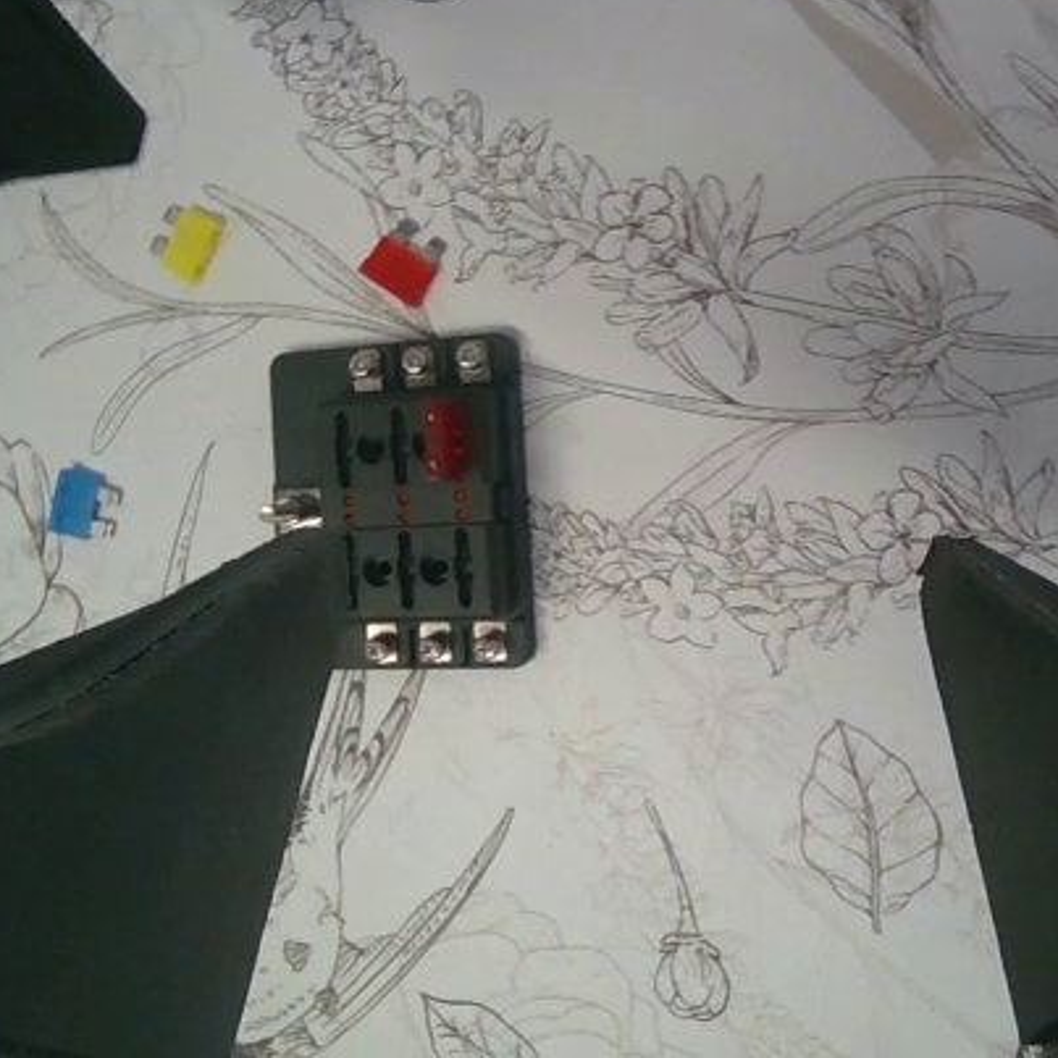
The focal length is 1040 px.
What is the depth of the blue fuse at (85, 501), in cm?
29.9
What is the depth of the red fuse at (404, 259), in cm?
27.9
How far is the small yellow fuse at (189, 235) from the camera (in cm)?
29.1
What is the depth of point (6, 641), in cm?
30.4
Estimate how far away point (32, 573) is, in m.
0.30
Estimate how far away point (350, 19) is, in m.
0.28
